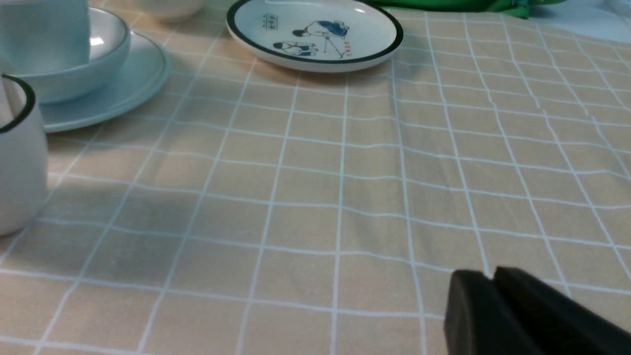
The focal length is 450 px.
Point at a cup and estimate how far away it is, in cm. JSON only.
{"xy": [22, 136], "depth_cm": 23.4}
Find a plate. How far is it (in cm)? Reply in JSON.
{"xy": [323, 36], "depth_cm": 50.1}
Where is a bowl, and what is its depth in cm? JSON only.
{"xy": [60, 87], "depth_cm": 32.2}
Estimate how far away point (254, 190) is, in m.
0.318
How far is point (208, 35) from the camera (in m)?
0.486
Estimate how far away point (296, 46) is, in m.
0.477
